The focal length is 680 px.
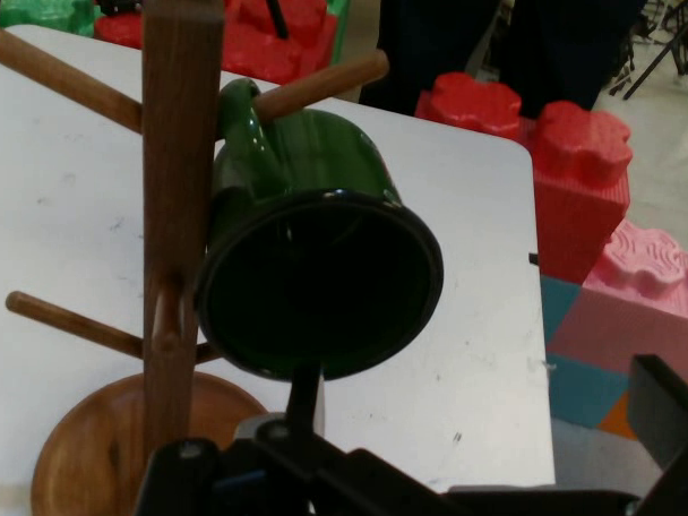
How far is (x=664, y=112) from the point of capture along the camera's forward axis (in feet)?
6.936

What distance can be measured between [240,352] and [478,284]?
379 millimetres

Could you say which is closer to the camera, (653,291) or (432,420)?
(432,420)

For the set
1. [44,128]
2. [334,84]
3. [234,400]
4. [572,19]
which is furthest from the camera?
[572,19]

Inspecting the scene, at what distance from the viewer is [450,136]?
764mm

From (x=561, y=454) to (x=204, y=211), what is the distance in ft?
3.528

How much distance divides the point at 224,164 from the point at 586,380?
998 mm

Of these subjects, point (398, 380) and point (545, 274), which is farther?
point (545, 274)

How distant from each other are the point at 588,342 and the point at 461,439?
65.0 centimetres

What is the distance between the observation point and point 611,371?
1102 millimetres

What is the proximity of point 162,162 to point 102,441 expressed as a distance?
261mm

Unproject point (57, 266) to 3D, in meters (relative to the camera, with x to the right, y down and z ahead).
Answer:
(-0.223, 0.007, 0.539)

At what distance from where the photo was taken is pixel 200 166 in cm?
23.1

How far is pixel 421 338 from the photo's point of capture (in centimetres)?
54.9

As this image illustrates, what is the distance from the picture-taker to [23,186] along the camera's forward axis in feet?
1.950

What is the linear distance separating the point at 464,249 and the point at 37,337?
0.364 m

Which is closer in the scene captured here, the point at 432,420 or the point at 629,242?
the point at 432,420

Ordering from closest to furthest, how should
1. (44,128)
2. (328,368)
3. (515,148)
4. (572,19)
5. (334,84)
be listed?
(334,84) < (328,368) < (44,128) < (515,148) < (572,19)

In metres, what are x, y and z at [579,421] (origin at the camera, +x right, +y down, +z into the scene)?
(0.413, 0.287, 1.203)

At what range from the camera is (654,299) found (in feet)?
3.272

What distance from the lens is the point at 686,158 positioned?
6.408 feet

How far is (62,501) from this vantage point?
39.3 centimetres

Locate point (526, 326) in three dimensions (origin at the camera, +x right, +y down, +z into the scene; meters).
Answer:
(0.154, 0.058, 0.578)
